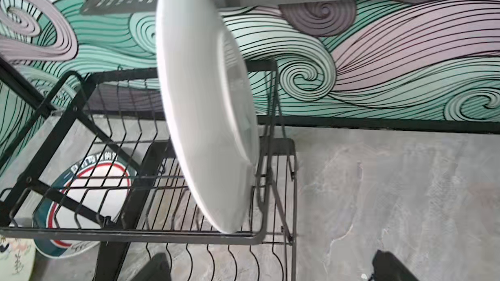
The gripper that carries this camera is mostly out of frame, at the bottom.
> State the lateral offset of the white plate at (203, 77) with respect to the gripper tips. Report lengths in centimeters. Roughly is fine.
left: 4
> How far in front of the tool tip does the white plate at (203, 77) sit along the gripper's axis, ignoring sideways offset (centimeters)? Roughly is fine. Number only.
11
